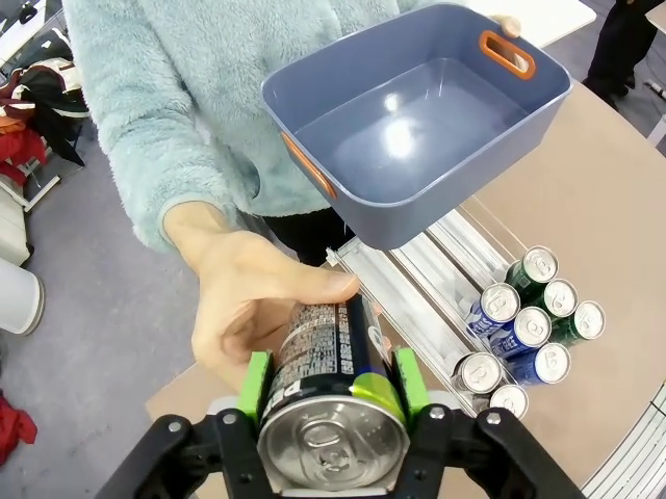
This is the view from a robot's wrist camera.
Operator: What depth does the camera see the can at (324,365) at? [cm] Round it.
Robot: around 12 centimetres
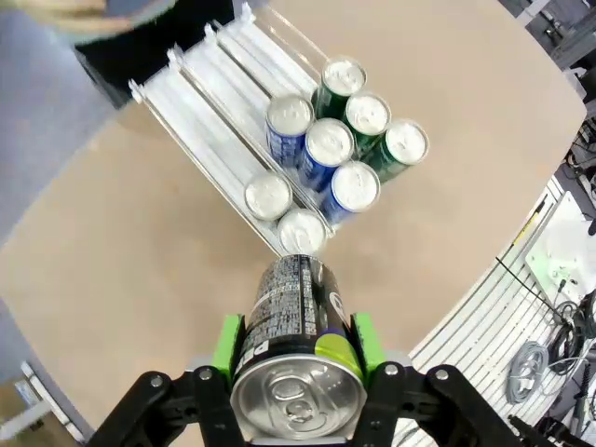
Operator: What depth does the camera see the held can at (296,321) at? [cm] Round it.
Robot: around 12 centimetres
